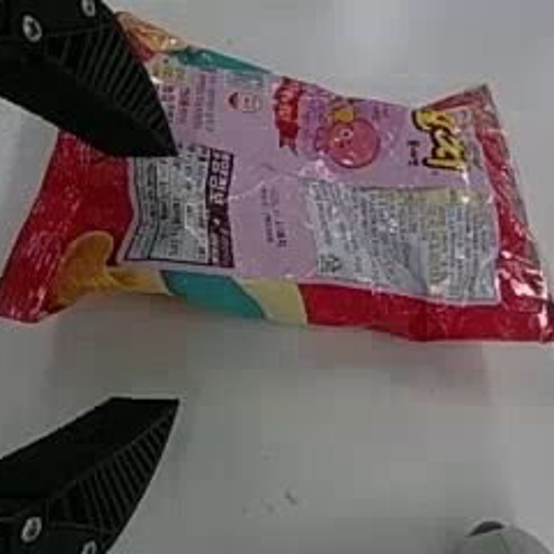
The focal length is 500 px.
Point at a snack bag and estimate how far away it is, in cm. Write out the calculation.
Position in the image: (328, 213)
Endpoints: (49, 168), (515, 190)
Apparent size = √((515 − 49)² + (190 − 168)²) = 467 px
True size ≈ 21.8 cm
Depth = focal length × true size / apparent size = 500 × 21.8 / 467 = 23.3 cm
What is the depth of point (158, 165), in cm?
19.8
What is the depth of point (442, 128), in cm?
26.0
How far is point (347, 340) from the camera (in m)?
0.239
